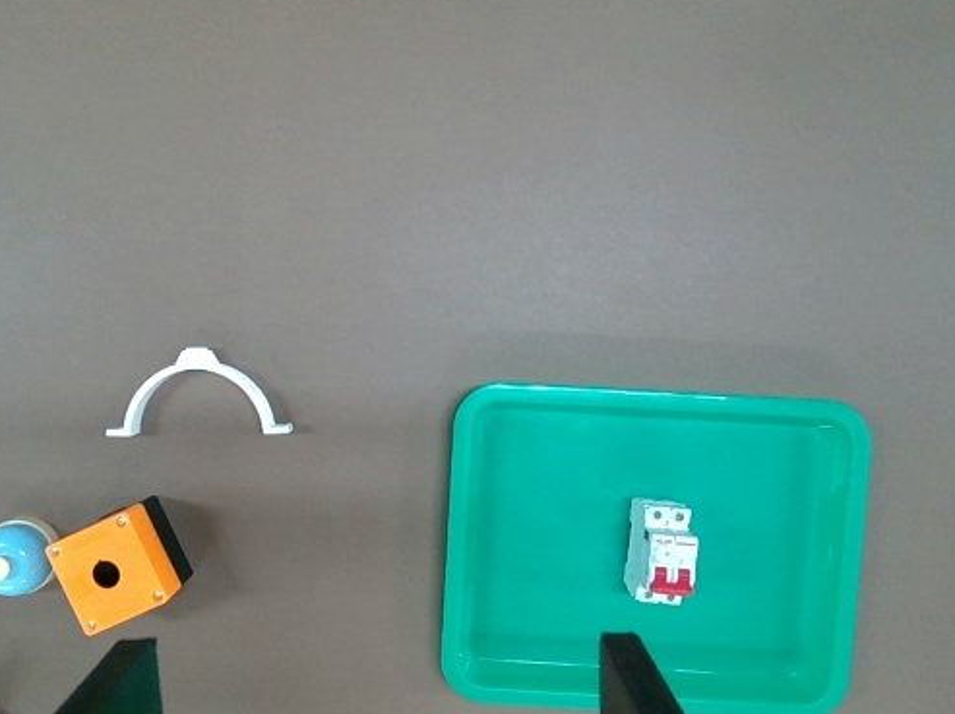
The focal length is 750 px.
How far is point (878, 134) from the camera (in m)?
0.601
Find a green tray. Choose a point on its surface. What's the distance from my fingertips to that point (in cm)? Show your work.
Where the fingertips would meet: pixel (379, 649), depth ≈ 16.4 cm
Green tray: pixel (543, 550), depth ≈ 62.8 cm
Forward = object depth - fingertip depth = 62.8 - 16.4 = 46.4 cm
Right of the fingertips ≈ 10.7 cm
Down from the fingertips ≈ 8.6 cm
Total distance = sqrt(forward^2 + right^2 + down^2) = sqrt(46.4^2 + 10.7^2 + 8.6^2) = 48.4 cm
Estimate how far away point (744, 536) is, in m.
0.623
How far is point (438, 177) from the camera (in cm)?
61.1
